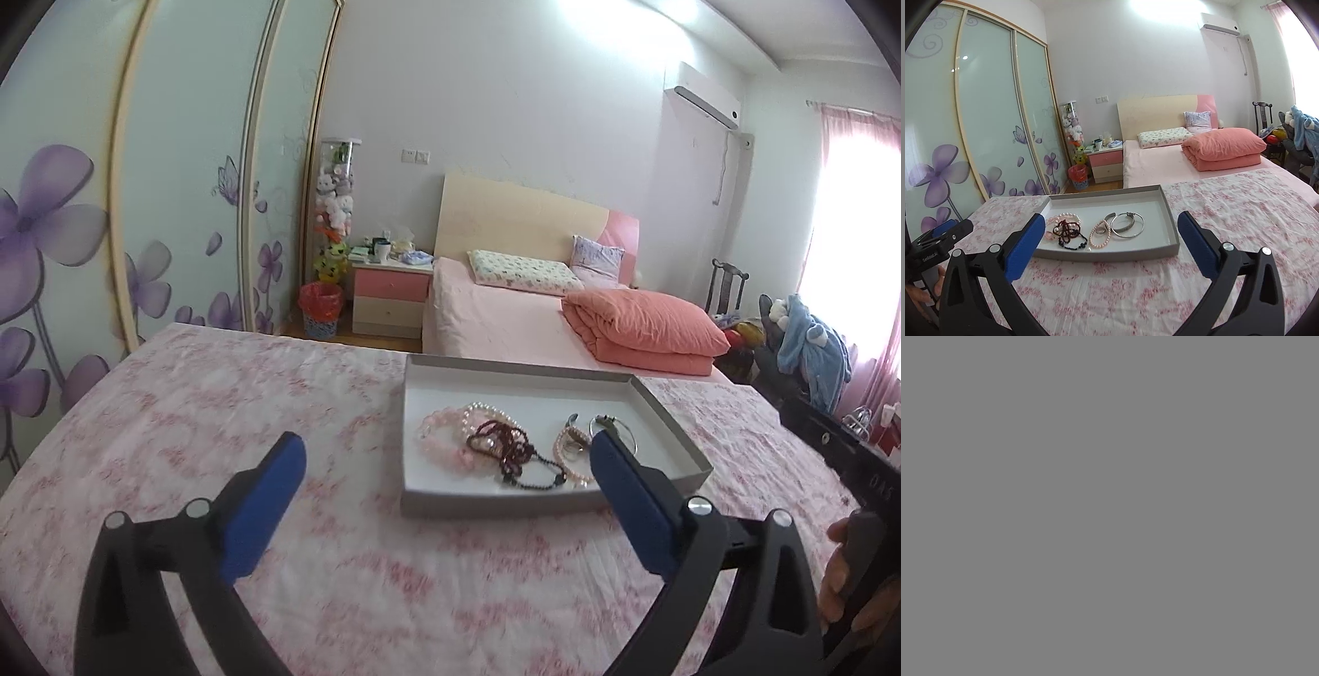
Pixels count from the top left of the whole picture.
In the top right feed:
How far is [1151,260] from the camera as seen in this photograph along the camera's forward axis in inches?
9.33

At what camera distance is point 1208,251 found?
0.062 metres

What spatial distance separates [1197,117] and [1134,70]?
1.084 metres

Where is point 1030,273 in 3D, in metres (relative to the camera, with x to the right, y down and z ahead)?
(-0.158, 0.205, 0.231)

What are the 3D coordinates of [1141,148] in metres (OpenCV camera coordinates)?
(0.345, -0.232, 1.832)

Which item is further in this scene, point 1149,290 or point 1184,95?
point 1184,95

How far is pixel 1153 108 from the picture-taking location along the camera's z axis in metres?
2.058

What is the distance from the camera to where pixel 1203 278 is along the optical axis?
0.171 metres

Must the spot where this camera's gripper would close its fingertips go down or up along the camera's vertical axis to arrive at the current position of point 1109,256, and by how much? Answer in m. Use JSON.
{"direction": "down", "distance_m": 0.113}

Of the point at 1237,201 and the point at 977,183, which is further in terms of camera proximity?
the point at 977,183

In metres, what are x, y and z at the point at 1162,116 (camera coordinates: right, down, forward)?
(0.703, -0.719, 2.076)

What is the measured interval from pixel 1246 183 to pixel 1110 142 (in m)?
1.923

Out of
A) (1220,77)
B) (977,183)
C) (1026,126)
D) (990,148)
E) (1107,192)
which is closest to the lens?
(1107,192)

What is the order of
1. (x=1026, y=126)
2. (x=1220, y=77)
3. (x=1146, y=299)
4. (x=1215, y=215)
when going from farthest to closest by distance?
1. (x=1220, y=77)
2. (x=1026, y=126)
3. (x=1215, y=215)
4. (x=1146, y=299)

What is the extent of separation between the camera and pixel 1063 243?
0.997 feet

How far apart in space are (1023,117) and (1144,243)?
1638mm

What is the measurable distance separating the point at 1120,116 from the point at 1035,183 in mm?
1405

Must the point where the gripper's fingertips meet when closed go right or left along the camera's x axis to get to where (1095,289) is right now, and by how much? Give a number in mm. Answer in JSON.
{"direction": "left", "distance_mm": 27}

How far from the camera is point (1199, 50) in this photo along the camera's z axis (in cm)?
167.7

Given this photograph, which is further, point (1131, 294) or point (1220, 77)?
point (1220, 77)

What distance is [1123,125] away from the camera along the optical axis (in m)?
2.170

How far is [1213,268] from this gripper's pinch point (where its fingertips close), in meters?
0.090

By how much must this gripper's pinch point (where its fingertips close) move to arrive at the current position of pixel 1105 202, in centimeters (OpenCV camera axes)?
(-1.8, 5.8, 30.0)

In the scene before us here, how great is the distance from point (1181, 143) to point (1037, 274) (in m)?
1.850

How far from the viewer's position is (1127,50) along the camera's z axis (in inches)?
71.98

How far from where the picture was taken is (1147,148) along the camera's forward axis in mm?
1792

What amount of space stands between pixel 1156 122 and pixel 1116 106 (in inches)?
23.76
